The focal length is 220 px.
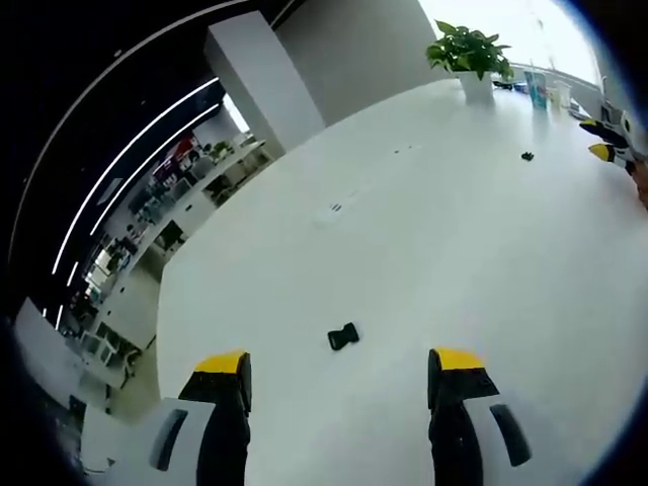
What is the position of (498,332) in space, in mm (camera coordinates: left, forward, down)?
(-142, 134, 67)

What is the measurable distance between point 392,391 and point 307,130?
264.9 cm

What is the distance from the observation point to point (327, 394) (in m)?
0.166

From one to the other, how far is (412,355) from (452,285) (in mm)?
79

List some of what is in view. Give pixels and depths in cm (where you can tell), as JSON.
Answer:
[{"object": "white table", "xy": [426, 242], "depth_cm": 23.3}, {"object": "white pillar", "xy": [264, 87], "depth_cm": 170.8}, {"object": "potted plant", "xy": [468, 51]}]

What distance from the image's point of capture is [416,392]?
13.8 centimetres

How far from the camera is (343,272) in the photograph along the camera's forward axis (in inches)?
10.19

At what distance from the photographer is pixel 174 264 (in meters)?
0.600

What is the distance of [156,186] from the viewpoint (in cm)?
286.7

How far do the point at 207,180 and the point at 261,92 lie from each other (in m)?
1.146

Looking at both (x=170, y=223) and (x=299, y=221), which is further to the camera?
(x=170, y=223)

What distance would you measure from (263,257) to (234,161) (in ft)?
7.202

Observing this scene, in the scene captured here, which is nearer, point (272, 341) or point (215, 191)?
point (272, 341)

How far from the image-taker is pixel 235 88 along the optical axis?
5.661ft

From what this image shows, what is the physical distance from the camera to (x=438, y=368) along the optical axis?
82mm

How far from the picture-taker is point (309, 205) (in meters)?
0.410

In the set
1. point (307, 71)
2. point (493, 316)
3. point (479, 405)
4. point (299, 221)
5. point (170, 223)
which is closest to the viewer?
point (479, 405)

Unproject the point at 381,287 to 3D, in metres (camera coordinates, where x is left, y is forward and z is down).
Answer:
(-0.051, 0.222, 0.034)
